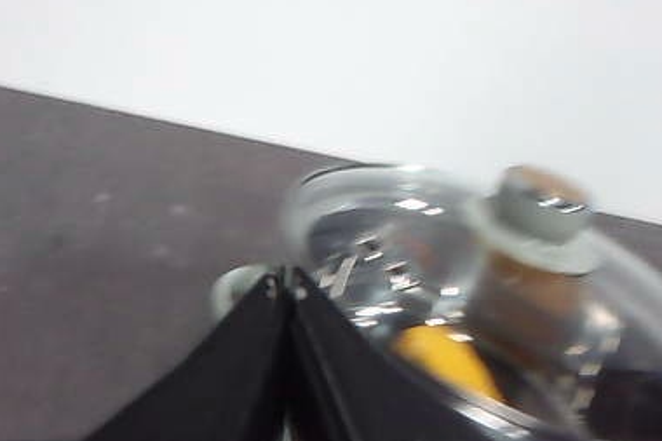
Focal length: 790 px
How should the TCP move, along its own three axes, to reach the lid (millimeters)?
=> Right 119 millimeters; down 206 millimeters; forward 311 millimeters
